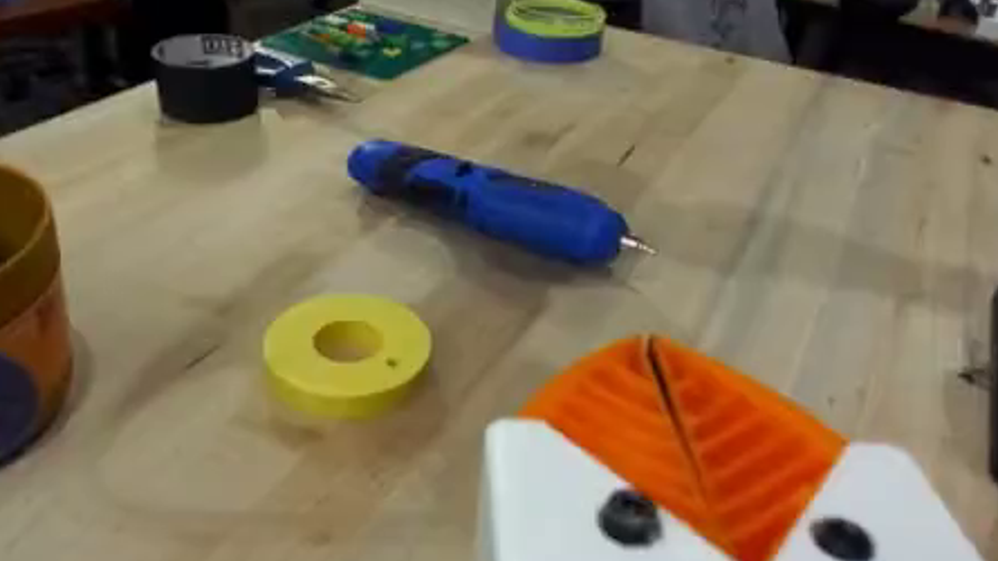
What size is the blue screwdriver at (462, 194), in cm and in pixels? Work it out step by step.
Real size ≈ 22.4 cm
Edges: (348, 162), (654, 249)
Size in the image = √((654 - 348)² + (249 - 162)²) = 318 px
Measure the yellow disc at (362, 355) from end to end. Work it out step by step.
Real size ≈ 8.4 cm
Edges: (265, 355), (429, 355)
Size in the image = 429 - 265 = 164 px
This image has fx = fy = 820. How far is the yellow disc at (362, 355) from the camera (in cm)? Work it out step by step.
Distance from the camera = focal length · real size / size in the image = 820 · 8.4 / 164 = 42.0 cm
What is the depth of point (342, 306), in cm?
45.8
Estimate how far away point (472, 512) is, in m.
0.363
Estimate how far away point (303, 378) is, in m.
0.407
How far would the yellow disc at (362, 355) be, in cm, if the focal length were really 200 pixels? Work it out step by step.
Distance from the camera = focal length · real size / size in the image = 200 · 8.4 / 164 = 10.2 cm
